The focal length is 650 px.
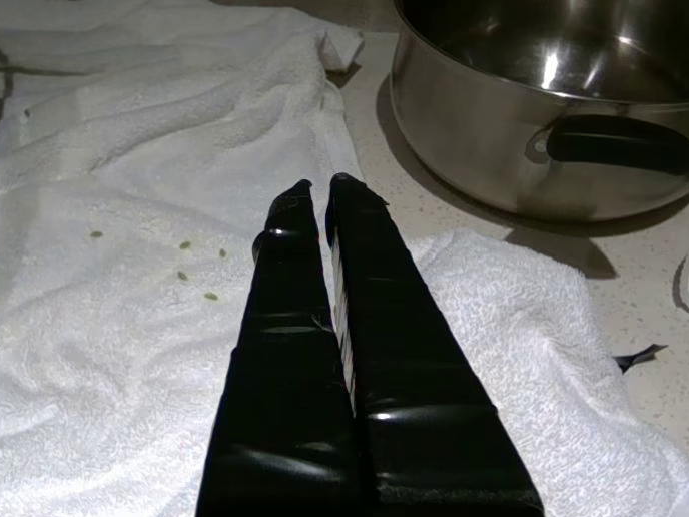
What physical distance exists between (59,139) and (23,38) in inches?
6.98

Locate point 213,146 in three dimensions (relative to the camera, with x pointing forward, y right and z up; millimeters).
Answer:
(497, -104, 86)

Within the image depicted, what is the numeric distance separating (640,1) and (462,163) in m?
0.220

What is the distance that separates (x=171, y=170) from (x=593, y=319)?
0.302 metres

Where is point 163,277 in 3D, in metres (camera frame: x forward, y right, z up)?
(0.401, -0.115, -0.012)

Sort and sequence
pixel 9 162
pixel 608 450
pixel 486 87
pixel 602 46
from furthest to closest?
pixel 602 46
pixel 9 162
pixel 486 87
pixel 608 450

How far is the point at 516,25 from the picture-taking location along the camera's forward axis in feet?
1.820

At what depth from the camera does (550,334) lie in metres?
0.322

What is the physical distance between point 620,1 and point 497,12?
9.4 cm

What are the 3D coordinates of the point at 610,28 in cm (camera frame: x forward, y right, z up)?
(54.2, 21.1, 18.6)

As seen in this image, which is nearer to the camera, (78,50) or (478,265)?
(478,265)

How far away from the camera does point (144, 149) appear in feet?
1.592

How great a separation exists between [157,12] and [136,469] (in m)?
0.450

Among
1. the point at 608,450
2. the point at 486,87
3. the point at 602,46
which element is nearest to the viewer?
the point at 608,450

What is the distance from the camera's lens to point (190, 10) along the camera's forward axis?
606 mm

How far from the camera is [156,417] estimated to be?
34.0cm

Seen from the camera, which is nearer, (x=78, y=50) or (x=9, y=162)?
(x=9, y=162)

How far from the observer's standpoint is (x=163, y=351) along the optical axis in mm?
367

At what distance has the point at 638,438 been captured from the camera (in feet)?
1.035

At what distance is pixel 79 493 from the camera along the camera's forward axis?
31.0 cm

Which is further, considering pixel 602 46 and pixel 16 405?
pixel 602 46

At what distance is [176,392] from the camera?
34.9 cm

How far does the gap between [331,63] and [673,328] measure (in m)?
0.327
